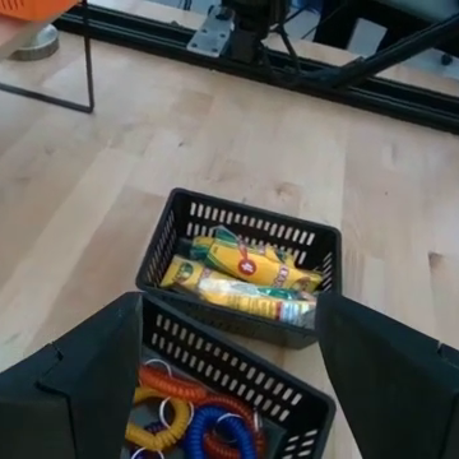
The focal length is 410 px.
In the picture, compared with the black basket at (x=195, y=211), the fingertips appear lower.
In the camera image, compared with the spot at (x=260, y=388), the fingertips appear higher.
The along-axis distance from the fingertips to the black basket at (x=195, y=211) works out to 26.9cm.
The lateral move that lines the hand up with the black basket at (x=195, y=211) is 0.6cm left.
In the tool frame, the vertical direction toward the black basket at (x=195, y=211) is down.
